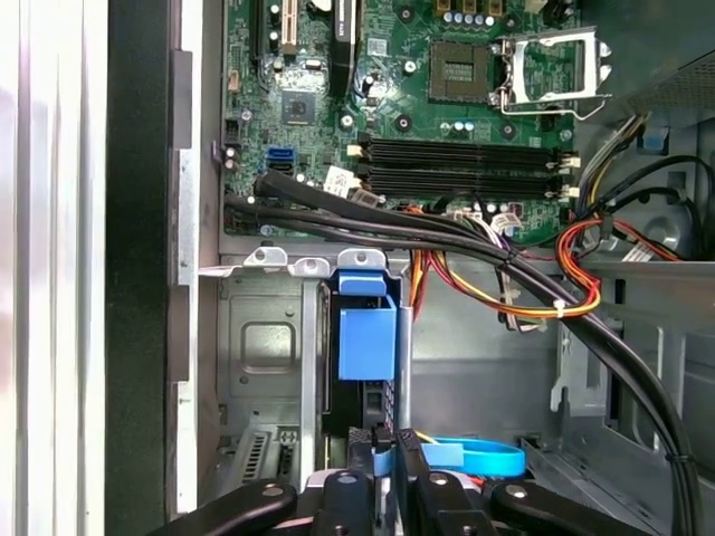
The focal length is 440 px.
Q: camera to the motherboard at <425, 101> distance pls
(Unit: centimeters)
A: 30 centimeters.
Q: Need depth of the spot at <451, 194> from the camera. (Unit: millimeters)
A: Depth: 287 millimeters.
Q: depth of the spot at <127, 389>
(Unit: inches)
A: Roughly 5 inches.
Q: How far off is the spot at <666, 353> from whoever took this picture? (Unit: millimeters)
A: Approximately 231 millimeters.
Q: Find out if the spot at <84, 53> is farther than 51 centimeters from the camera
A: Nope.
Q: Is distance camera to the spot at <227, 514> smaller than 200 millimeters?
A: Yep.
